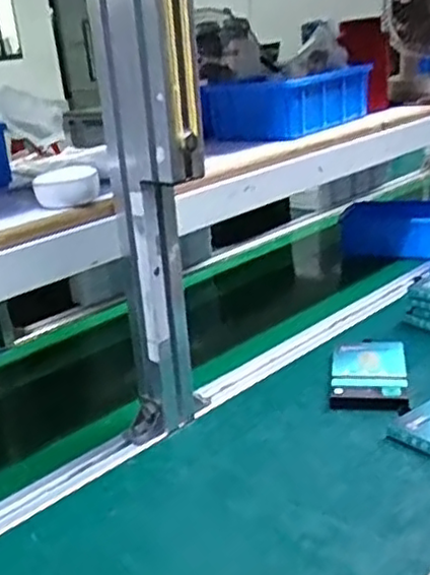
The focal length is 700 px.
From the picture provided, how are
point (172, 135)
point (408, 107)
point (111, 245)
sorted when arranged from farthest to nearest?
point (408, 107)
point (111, 245)
point (172, 135)

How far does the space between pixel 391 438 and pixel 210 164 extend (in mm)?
344

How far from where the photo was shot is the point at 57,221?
1.980 feet

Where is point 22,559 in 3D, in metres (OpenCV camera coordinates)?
(-0.153, 0.215, 0.530)

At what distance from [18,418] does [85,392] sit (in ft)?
0.546

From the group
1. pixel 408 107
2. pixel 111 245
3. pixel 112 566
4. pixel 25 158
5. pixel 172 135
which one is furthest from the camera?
pixel 408 107

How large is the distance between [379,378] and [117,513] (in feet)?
1.061

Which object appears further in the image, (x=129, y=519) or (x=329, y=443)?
(x=329, y=443)

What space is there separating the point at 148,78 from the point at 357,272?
74.9 cm

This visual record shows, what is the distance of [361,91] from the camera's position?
0.948m

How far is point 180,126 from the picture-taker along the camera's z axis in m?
0.580

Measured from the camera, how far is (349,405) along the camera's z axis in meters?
0.731

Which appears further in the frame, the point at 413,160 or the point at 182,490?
the point at 413,160

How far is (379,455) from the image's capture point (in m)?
0.644

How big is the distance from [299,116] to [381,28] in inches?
10.12

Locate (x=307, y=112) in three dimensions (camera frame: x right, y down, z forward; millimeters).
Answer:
(109, -204, 881)

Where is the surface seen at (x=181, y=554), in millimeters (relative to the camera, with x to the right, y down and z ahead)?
(-27, 213, 540)

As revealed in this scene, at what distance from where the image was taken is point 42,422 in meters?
1.080

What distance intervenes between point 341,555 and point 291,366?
1.012 ft

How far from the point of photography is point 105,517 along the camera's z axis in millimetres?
590

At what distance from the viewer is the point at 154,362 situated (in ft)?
2.233

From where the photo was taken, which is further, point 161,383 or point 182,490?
point 161,383

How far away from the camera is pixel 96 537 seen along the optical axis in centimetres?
56.2
